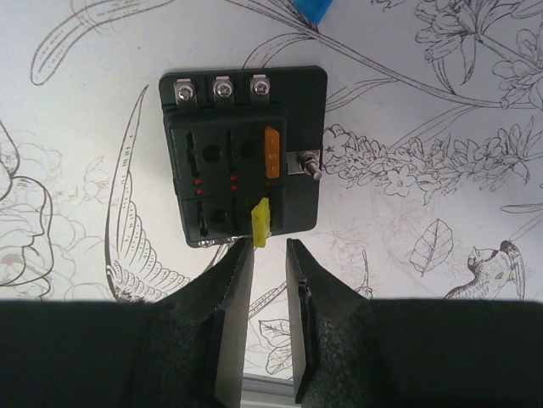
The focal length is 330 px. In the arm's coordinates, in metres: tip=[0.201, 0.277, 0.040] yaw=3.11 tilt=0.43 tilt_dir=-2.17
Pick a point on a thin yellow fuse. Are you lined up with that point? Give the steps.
Thin yellow fuse: pixel (260, 212)
Where the gripper would land: (248, 211)
Offset right in the image ≈ -0.001 m
Offset up in the image ≈ 0.021 m
Image right, in the arm's axes = (cos(yaw), sin(yaw)) = (cos(3.11), sin(3.11)) = (-1.000, 0.032)
Image up, in the arm's axes = (-sin(yaw), cos(yaw)) = (-0.032, -1.000)
Move = offset right × image right + offset up × image up = -0.001 × (-1.000, 0.032) + 0.021 × (-0.032, -1.000) = (0.000, -0.021) m
New position = tip + move = (0.201, 0.277) + (0.000, -0.021) = (0.201, 0.256) m
Distance to move = √(0.000² + (-0.021)²) = 0.021 m
Lined up (within 0.02 m)? 0.021 ≥ 0.02, so no
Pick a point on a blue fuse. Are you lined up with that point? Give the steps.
Blue fuse: pixel (316, 16)
Where the gripper would land: (248, 211)
Offset right in the image ≈ 0.029 m
Offset up in the image ≈ 0.090 m
Image right, in the arm's axes = (cos(yaw), sin(yaw)) = (cos(3.11), sin(3.11)) = (-1.000, 0.032)
Image up, in the arm's axes = (-sin(yaw), cos(yaw)) = (-0.032, -1.000)
Move = offset right × image right + offset up × image up = 0.029 × (-1.000, 0.032) + 0.090 × (-0.032, -1.000) = (-0.032, -0.089) m
New position = tip + move = (0.201, 0.277) + (-0.032, -0.089) = (0.169, 0.188) m
Distance to move = √((-0.032)² + (-0.089)²) = 0.095 m
Lined up (within 0.02 m)? 0.095 ≥ 0.02, so no
